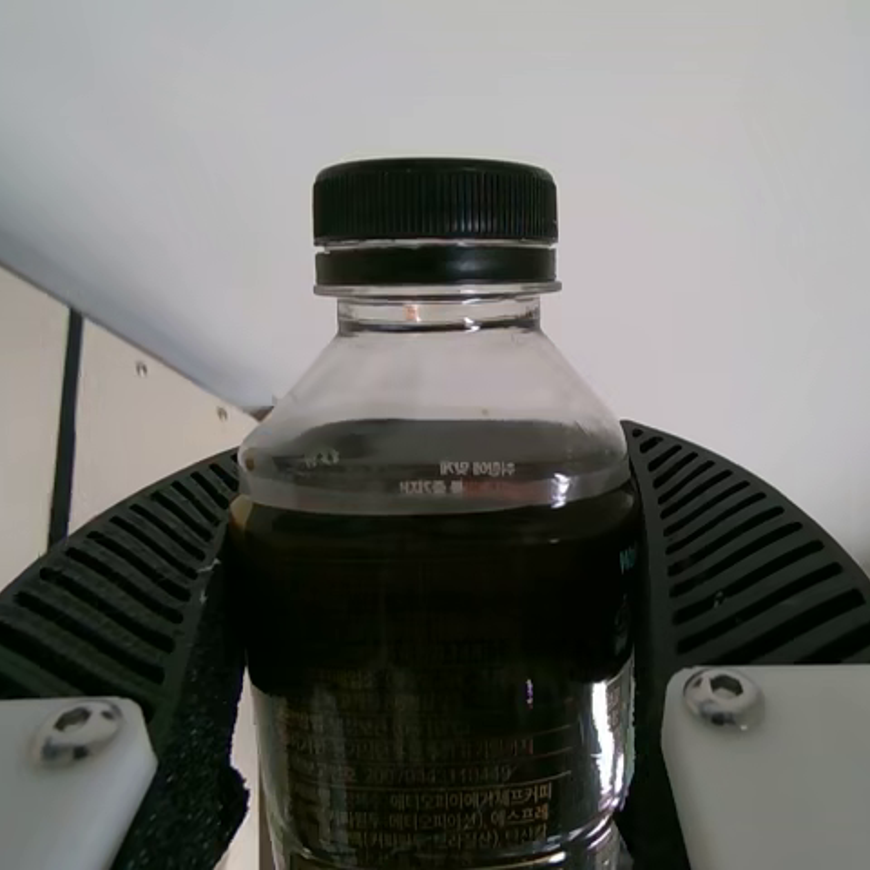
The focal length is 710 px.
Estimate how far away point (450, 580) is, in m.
0.09
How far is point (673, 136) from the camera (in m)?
0.52
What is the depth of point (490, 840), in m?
0.09
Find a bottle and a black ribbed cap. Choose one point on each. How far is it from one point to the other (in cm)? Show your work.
Bottle: pixel (434, 515), depth ≈ 8.9 cm
Black ribbed cap: pixel (401, 198), depth ≈ 9.6 cm
Offset across the image ≈ 4.2 cm
Depth offset = 9.6 − 8.9 = 0.7 cm
Straight-line distance = √(offset across the image² + depth offset²) = √(4.2² + 0.7²) = 4.3 cm
